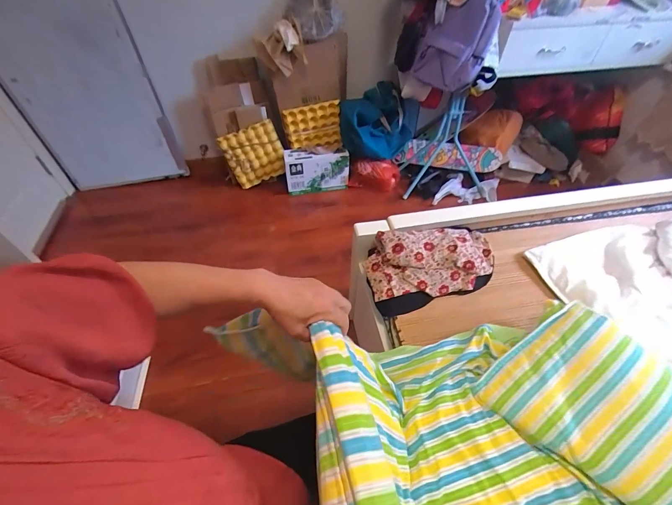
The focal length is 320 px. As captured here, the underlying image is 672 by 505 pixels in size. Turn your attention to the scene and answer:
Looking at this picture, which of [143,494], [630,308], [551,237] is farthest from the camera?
[551,237]

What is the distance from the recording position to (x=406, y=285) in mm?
822

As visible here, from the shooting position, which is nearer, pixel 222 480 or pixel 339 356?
pixel 222 480

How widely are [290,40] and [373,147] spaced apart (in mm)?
604

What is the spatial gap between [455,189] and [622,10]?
924 mm

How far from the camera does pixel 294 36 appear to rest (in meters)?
1.419

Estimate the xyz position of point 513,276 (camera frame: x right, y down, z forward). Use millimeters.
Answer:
(484, 64, 878)

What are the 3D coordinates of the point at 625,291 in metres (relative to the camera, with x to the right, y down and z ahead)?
(0.731, 0.099, 0.817)

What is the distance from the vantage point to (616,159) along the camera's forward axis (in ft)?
5.416

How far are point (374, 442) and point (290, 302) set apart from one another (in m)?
0.187

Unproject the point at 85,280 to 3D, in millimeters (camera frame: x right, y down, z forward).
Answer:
(-266, 30, 343)

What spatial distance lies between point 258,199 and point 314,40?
0.796m

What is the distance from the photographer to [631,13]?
1.289 meters

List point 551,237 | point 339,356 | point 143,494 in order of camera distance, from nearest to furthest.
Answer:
point 143,494 < point 339,356 < point 551,237

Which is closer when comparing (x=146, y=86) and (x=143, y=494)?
(x=143, y=494)

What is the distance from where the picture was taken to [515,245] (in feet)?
3.115

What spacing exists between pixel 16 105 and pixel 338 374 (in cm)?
201.0

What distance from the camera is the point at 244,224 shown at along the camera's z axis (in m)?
1.688

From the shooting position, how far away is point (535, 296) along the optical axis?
83.9 centimetres

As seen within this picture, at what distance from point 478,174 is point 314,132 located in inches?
35.68

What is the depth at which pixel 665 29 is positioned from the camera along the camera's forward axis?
1.325m

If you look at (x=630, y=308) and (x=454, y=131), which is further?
(x=454, y=131)

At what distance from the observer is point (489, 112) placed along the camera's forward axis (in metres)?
1.888
